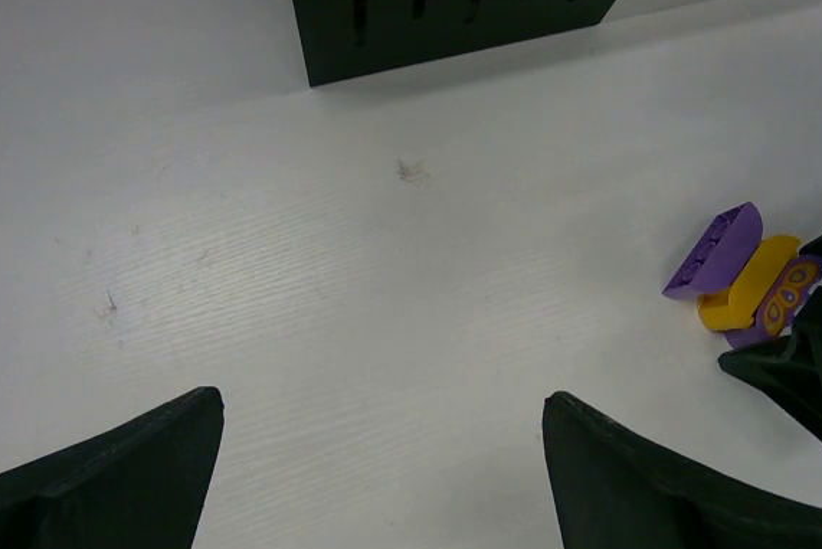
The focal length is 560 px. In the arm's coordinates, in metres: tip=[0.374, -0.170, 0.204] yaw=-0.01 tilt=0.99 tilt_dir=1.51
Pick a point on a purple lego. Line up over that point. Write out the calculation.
Purple lego: at (732, 238)
Where the gripper would land: (362, 399)
Gap right in the image ≈ 0.212 m
Gap up in the image ≈ 0.094 m
Image right, in the arm's axes = (cos(yaw), sin(yaw)) = (cos(-0.01), sin(-0.01)) = (1.000, -0.010)
Image up, in the arm's axes = (-sin(yaw), cos(yaw)) = (0.010, 1.000)
Move = gap right × image right + gap up × image up = 0.212 × (1.000, -0.010) + 0.094 × (0.010, 1.000) = (0.213, 0.092) m
New position = tip + move = (0.374, -0.170) + (0.213, 0.092) = (0.587, -0.078) m
Length of the move = √(0.213² + 0.092²) = 0.232 m
Already lined up (within 0.02 m)? 0.232 ≥ 0.02, so no
